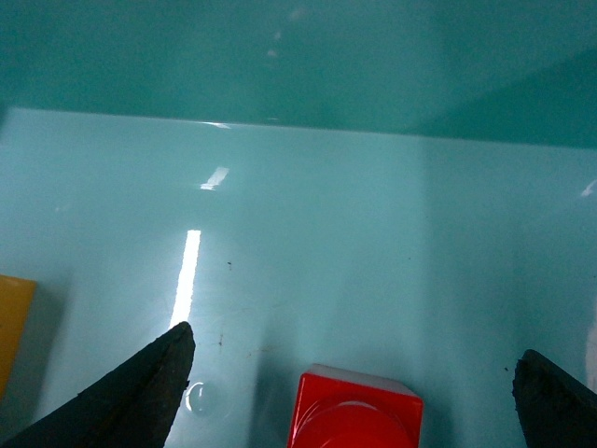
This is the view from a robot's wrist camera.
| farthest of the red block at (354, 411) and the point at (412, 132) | the point at (412, 132) |
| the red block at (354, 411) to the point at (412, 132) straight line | 3.9 inches |
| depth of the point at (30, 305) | 5.3 inches |
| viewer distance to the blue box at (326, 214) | 5.2 inches |
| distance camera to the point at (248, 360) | 5.0 inches |
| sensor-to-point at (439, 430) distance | 4.6 inches |
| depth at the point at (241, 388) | 4.9 inches |
